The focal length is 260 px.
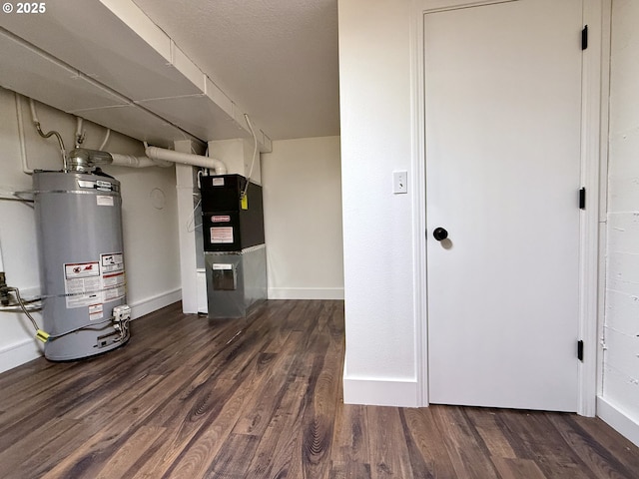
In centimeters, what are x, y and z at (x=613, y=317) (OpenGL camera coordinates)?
(136, -36, -120)

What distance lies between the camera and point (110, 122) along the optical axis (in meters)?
2.49

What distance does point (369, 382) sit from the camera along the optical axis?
140cm

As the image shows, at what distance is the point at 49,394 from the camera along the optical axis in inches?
62.2

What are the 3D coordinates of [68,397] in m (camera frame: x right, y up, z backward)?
(-1.50, -0.94, -1.55)

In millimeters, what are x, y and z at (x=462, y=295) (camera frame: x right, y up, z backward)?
(745, -293, -1350)

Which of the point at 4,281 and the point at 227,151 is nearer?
the point at 4,281

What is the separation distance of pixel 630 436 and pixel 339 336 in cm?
165

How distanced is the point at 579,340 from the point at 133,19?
2779 millimetres

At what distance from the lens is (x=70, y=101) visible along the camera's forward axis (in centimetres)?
203

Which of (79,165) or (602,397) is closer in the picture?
(602,397)

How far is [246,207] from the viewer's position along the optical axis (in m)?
3.03

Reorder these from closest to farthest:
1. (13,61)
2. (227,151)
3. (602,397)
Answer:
(602,397)
(13,61)
(227,151)

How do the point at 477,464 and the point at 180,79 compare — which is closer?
the point at 477,464

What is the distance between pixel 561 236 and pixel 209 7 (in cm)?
218

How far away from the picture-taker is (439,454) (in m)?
1.08

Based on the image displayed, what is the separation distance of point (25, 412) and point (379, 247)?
214 centimetres

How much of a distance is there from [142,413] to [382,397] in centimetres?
129

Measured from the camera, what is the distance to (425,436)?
3.87 feet

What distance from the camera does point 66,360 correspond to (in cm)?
197

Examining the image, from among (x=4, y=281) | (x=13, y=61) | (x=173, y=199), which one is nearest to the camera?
(x=13, y=61)

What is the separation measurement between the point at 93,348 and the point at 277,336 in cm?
142

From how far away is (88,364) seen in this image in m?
1.94
